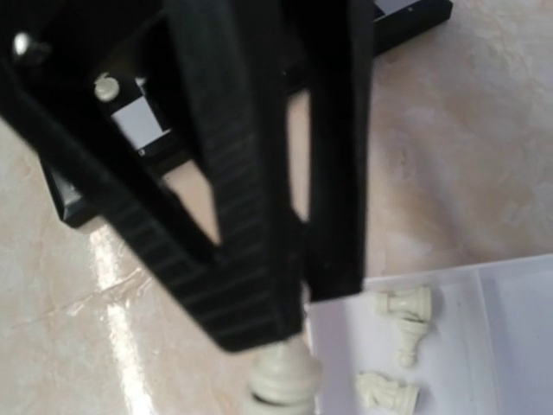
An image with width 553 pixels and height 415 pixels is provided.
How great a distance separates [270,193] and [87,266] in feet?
0.72

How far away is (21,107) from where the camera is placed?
7.1 cm

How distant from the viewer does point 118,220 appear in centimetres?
7.2

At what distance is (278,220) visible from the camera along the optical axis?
0.204ft

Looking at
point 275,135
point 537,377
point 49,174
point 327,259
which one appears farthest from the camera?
point 49,174

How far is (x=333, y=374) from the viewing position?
211 millimetres

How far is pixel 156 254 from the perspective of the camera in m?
0.07

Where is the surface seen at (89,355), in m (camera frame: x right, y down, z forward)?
(-0.102, 0.083, 0.229)

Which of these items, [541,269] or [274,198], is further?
[541,269]

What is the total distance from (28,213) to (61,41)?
231mm

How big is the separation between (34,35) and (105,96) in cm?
20.8

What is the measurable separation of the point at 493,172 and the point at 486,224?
3.2cm

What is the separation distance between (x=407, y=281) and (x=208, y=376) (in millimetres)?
112

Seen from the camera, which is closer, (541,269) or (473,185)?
(541,269)

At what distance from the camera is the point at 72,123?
0.07 m

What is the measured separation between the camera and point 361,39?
94 mm

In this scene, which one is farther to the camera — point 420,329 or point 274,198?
point 420,329

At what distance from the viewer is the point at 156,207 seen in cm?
7.3

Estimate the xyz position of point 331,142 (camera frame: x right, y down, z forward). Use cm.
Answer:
(1.3, -1.4, 9.3)

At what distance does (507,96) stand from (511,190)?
0.211 ft

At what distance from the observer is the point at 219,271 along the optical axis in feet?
0.22

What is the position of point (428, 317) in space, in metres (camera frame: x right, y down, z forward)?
(0.076, 0.053, 0.204)

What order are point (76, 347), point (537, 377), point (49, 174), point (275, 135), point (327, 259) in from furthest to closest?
point (49, 174) > point (76, 347) > point (537, 377) > point (327, 259) > point (275, 135)
